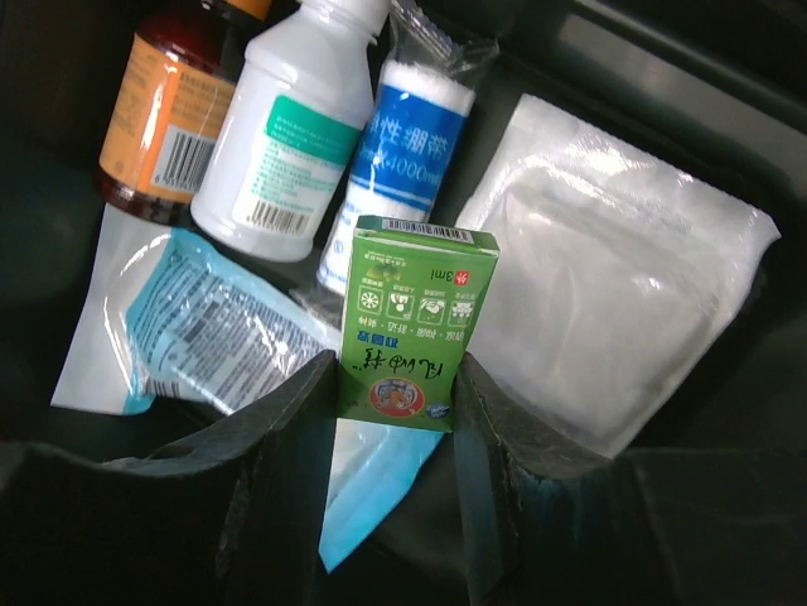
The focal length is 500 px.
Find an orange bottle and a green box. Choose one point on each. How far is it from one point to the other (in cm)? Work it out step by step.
Orange bottle: at (164, 120), depth ≈ 17.0 cm
Green box: at (414, 316), depth ≈ 12.4 cm
Offset across the image ≈ 10.8 cm
Depth offset = 17.0 - 12.4 = 4.6 cm
Straight-line distance = √(offset across the image² + depth offset²) = √(10.8² + 4.6²) = 11.7 cm
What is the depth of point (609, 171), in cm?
16.3
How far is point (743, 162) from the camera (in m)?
0.150
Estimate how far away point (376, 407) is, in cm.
14.1
